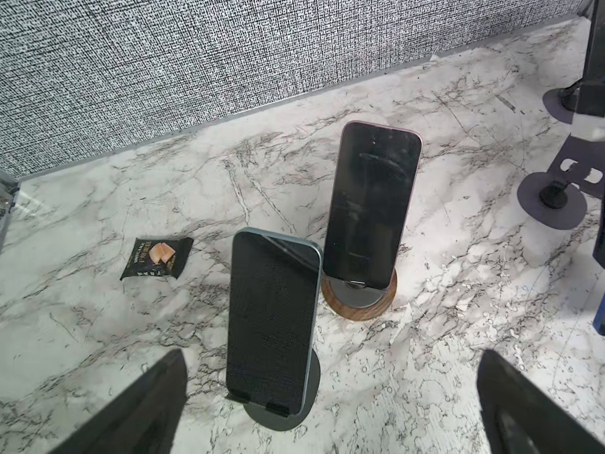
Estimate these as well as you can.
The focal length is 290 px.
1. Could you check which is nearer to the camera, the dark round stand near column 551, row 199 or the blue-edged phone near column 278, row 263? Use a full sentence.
The nearer to the camera, of the dark round stand near column 551, row 199 and the blue-edged phone near column 278, row 263, is the blue-edged phone.
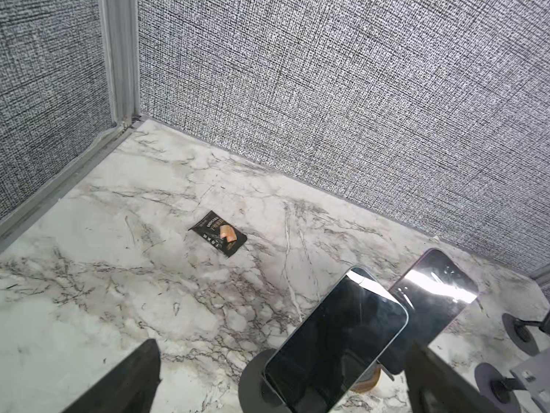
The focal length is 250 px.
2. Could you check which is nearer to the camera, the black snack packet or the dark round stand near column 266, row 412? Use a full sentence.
The nearer to the camera, of the black snack packet and the dark round stand near column 266, row 412, is the dark round stand.
